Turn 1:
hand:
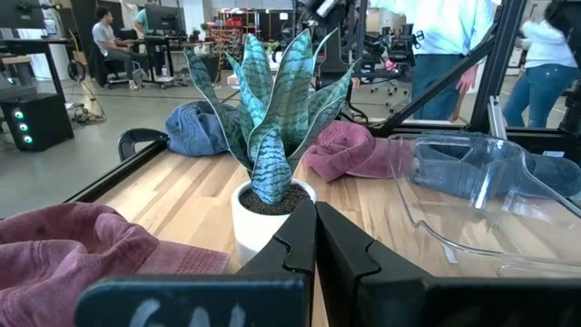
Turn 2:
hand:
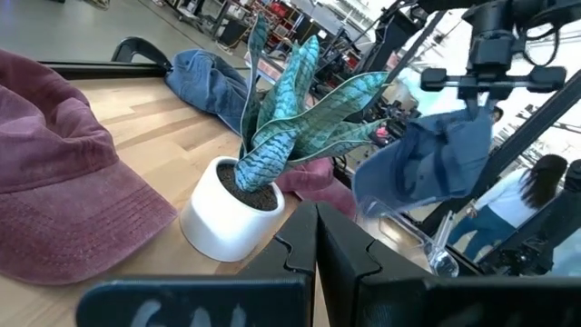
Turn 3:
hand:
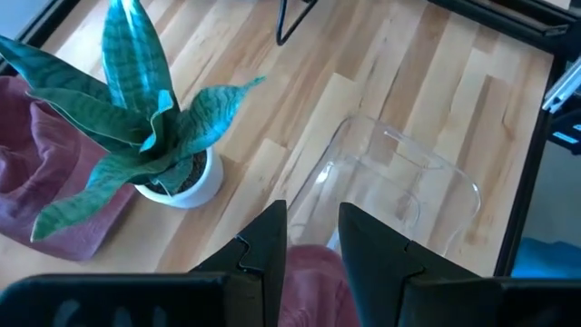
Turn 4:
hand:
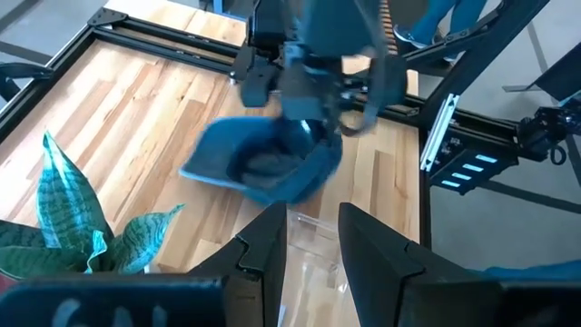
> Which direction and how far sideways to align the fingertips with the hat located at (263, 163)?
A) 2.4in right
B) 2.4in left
B)
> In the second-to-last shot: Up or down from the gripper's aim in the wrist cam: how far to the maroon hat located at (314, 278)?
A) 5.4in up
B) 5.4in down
B)
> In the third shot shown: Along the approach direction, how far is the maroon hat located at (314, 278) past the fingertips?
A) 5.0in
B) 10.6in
A)
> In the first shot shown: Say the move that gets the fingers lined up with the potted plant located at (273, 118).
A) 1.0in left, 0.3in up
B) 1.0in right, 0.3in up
A)
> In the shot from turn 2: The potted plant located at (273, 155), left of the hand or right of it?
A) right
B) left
B)
